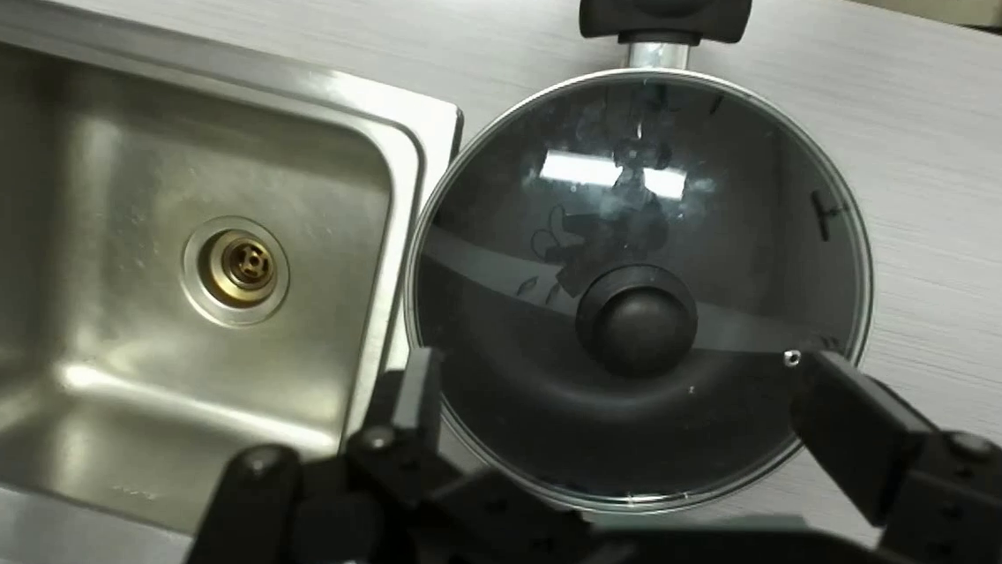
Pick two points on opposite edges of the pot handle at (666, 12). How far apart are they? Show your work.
Physical size ≈ 8.1 cm
Edges: (579, 12), (749, 12)
Size in the image = 749 − 579 = 170 px
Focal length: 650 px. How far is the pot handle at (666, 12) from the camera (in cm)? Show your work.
Depth = focal length × physical size ÷ size in the image = 650 × 8.1 ÷ 170 = 31.0 cm
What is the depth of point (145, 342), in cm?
73.2
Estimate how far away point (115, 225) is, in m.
0.702
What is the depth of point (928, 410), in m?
0.463
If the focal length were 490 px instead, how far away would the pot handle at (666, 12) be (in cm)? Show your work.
Depth = focal length × physical size ÷ size in the image = 490 × 8.1 ÷ 170 = 23.3 cm
